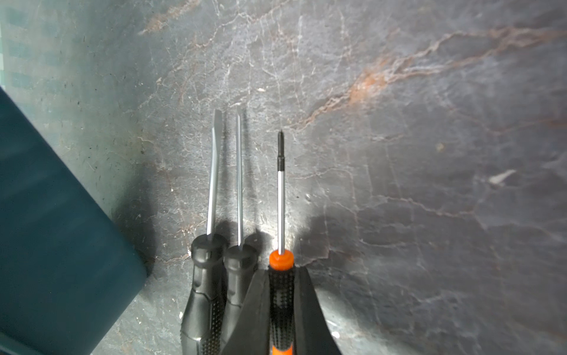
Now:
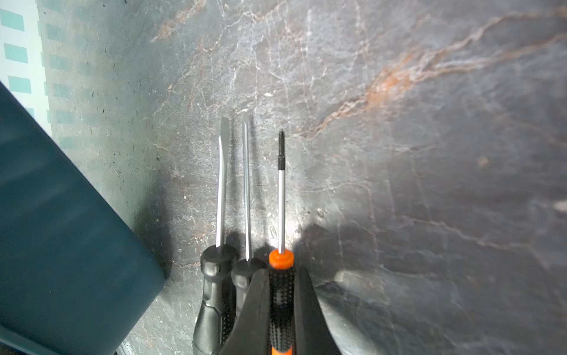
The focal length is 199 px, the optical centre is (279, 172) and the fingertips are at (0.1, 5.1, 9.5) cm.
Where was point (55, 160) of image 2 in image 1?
[36, 146]
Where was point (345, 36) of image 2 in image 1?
[332, 41]
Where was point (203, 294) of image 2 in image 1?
[193, 282]
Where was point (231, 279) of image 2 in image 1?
[222, 263]
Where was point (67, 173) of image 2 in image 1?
[49, 161]
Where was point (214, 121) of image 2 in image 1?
[206, 114]
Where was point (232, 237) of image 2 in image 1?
[222, 226]
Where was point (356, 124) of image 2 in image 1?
[340, 117]
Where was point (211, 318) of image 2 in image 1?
[201, 305]
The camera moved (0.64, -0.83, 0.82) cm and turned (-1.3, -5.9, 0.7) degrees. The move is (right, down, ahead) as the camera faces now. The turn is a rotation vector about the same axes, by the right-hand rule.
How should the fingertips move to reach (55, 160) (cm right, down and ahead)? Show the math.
Match in image 1: (36, 146)
Lens distortion: small
With the camera's turn undone = (36, 146) rotated by (1.3, 5.9, -0.7) degrees = (81, 147)
Parallax in x = 81 - 55 = 26 px
Pixels from centre = 81 - 279 = -198 px
Depth = (focal length * move right - pixels from centre * move ahead) / parallax = (199 * 0.64 - (-198) * 0.82) / 26 = (127.36 - (-162.36)) / 26 = 289.72 / 26 = 11.1 cm
Right of the camera = (x - centre x) * depth / focal length = (55 - 279) * 11.1 / 199 = -12.5 cm
Down from the camera = (y - centre y) * depth / focal length = (160 - 172) * 11.1 / 199 = -0.7 cm
Offset = (right, down, depth) - fingertips = (-12.5, -0.7, 11.1) - (0.1, 5.1, 9.5) = (-12.6, -5.8, 1.6) cm
If I closed now, would that point be between the fingertips? no
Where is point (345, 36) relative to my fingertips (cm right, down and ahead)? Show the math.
Match in image 1: (332, 41)
Lens distortion: small
With the camera's turn undone = (332, 41) rotated by (1.3, 5.9, -0.7) degrees = (354, 29)
Parallax in x = 354 - 345 = 9 px, too small to triangulate
Estimated depth: about 7.8 cm
Right of the camera: about 2.6 cm
Down from the camera: about -5.0 cm
Offset = (right, down, depth) - fingertips = (2.6, -5.0, 7.8) - (0.1, 5.1, 9.5) = (2.5, -10.1, -1.7) cm
If I closed now, would that point be between the fingertips? no
